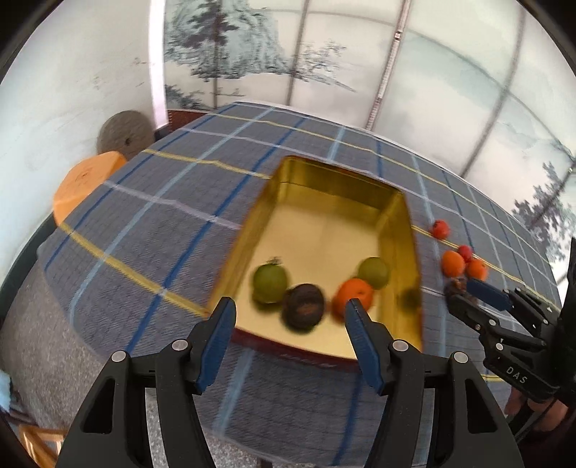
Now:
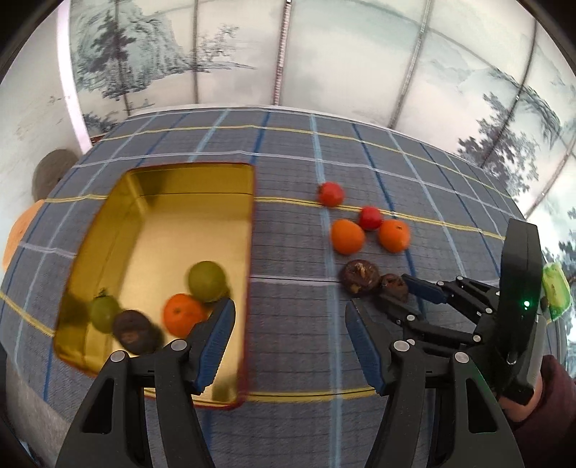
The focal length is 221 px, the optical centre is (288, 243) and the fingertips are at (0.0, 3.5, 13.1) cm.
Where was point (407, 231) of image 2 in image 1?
[486, 270]
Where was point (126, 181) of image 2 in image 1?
[283, 165]
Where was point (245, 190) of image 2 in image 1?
[383, 208]
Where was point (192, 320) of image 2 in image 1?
[368, 301]
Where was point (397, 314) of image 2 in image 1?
[476, 319]
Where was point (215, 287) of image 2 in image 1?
[384, 279]
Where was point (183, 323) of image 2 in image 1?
[366, 302]
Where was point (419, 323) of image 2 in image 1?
[499, 327]
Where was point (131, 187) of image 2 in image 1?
[283, 171]
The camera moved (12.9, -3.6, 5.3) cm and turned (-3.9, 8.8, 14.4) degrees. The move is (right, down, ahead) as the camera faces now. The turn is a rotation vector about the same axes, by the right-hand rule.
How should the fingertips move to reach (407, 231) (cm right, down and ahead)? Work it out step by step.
Same point in image 1: (486, 270)
Lens distortion: too large to triangulate
Depth: about 23.3 cm
Right of the camera: about 14.0 cm
Down from the camera: about -1.4 cm
From the fingertips = (right, down, depth) - fingertips = (14.0, -1.4, 23.3) - (0.0, 3.5, 13.1) = (14.0, -4.9, 10.2) cm
Between the fingers? no
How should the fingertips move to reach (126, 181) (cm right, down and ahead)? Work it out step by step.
Same point in image 1: (283, 165)
Lens distortion: too large to triangulate
Depth: about 21.9 cm
Right of the camera: about -20.7 cm
Down from the camera: about -7.9 cm
From the fingertips = (right, down, depth) - fingertips = (-20.7, -7.9, 21.9) - (0.0, 3.5, 13.1) = (-20.7, -11.4, 8.8) cm
Between the fingers? no
